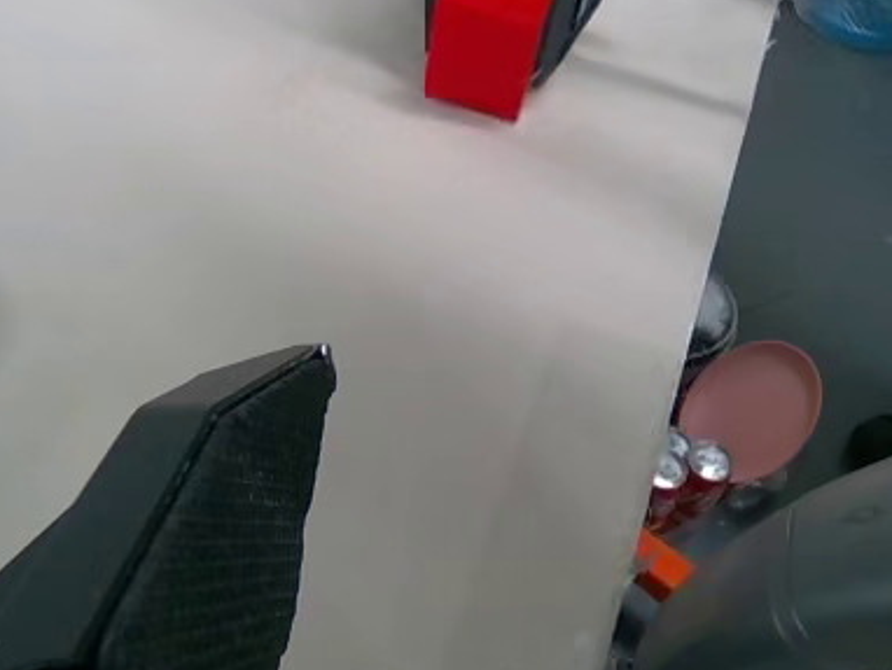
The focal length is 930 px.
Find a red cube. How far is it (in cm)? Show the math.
Pixel: (493, 1)
Edges: (435, 12), (540, 42)
Size in the image = sqrt((540 - 435)^2 + (42 - 12)^2) = 109 px
True size: about 3.2 cm
Depth = focal length * true size / size in the image = 930 * 3.2 / 109 = 27.3 cm
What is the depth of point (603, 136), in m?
0.289
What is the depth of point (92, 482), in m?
0.070
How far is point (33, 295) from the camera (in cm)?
20.8
